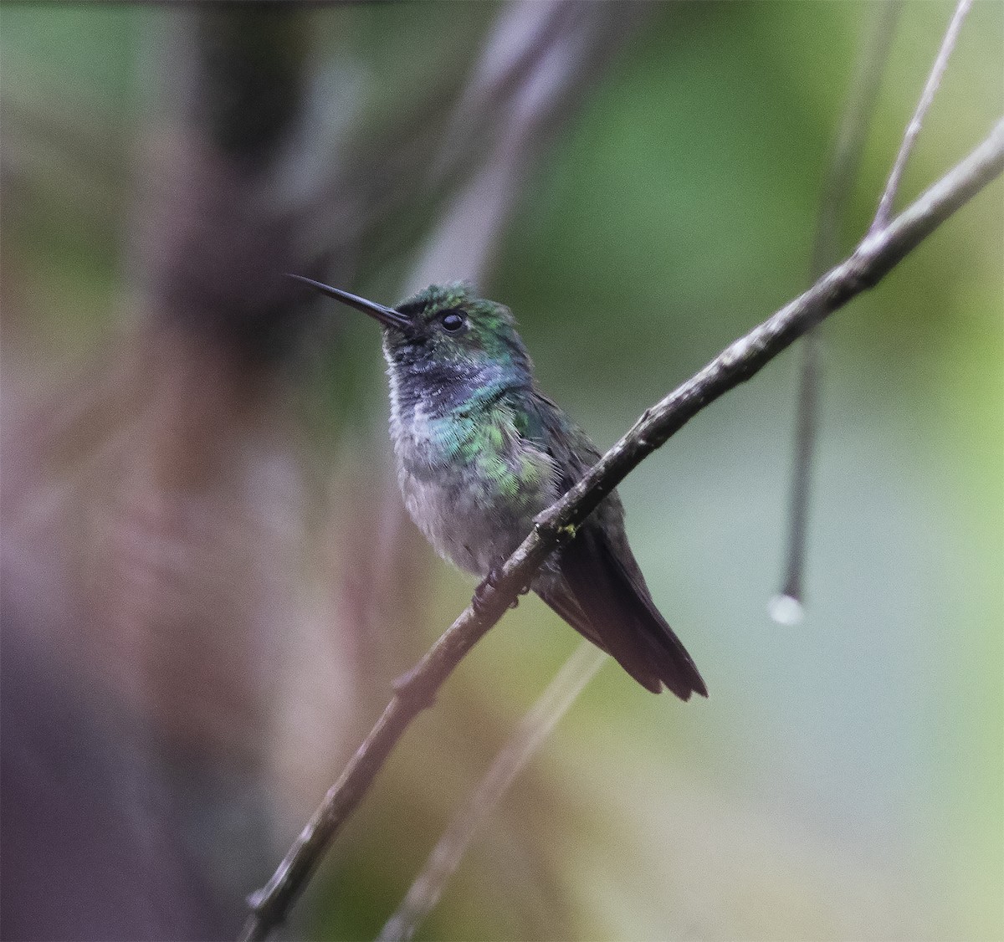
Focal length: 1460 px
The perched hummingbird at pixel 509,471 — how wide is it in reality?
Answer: 0.027 m
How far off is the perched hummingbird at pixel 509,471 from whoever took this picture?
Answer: 0.216 m
